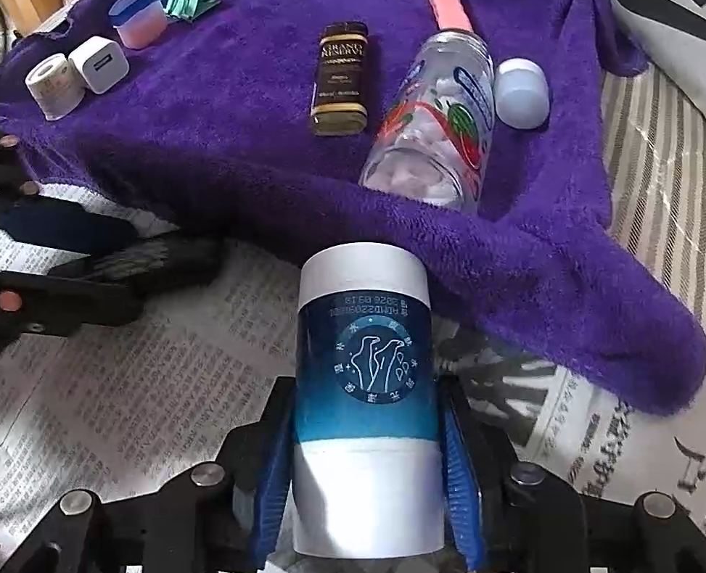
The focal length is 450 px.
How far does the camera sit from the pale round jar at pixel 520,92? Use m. 0.152 m or so.
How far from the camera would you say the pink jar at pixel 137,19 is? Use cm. The pink jar at pixel 137,19 sits about 21.8 cm away.
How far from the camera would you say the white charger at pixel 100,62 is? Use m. Close to 0.204 m.
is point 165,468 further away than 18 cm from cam no
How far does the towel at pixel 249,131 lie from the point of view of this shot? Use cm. Looks like 18.0 cm.
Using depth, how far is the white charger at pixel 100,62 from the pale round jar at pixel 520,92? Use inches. ~8.8 in
